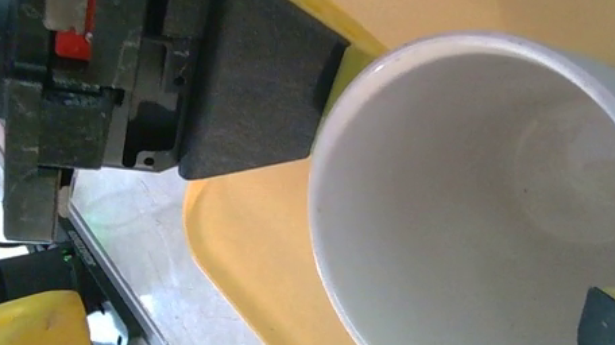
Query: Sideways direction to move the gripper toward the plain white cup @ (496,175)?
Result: right
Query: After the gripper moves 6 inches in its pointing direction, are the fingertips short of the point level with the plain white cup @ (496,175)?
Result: no
